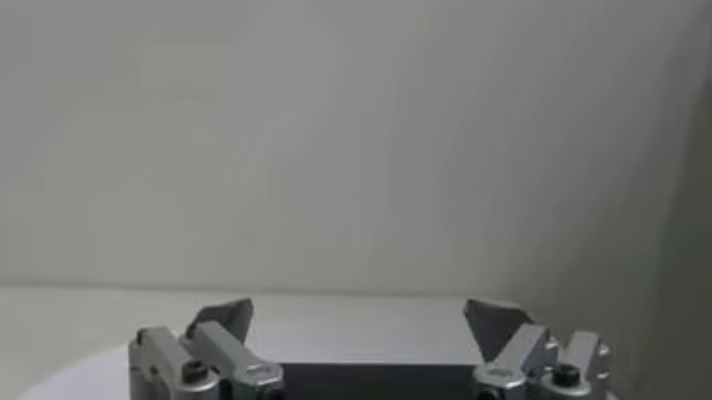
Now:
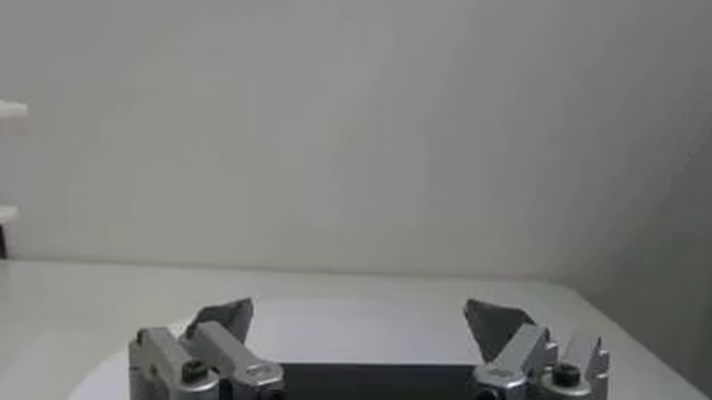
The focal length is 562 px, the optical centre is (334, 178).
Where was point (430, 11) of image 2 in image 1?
[373, 31]
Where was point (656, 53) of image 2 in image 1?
[593, 75]
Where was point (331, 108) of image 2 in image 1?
[275, 127]
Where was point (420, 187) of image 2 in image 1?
[365, 205]
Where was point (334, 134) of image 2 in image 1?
[278, 153]
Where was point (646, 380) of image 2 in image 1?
out of view
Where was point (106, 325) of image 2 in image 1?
[37, 352]
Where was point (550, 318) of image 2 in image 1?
hidden
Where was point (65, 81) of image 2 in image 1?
[1, 98]
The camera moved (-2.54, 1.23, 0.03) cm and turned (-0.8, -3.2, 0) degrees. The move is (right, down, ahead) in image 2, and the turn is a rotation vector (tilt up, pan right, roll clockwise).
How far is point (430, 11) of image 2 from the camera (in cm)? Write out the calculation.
Same point in image 1: (373, 31)
Lens distortion: small
Without the rotation = (373, 31) rotated by (0.8, 3.2, 0) degrees = (405, 22)
Disparity in x = 405 - 430 = -25 px
Pixels from centre = 405 - 334 = 71 px
Depth = (focal length * move right - pixels from centre * move ahead) / disparity = (562 * (-2.54) - 71 * 0.03) / (-25) = (-1427.48 - 2.13) / (-25) = -1429.61 / (-25) = 57.2 cm
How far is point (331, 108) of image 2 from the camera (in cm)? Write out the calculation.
Same point in image 1: (275, 127)
Lens distortion: small
Without the rotation = (275, 127) rotated by (0.8, 3.2, 0) degrees = (307, 119)
Disparity in x = 307 - 331 = -24 px
Pixels from centre = 307 - 334 = -27 px
Depth = (focal length * move right - pixels from centre * move ahead) / disparity = (562 * (-2.54) - (-27) * 0.03) / (-24) = (-1427.48 - (-0.81)) / (-24) = -1426.67 / (-24) = 59.4 cm
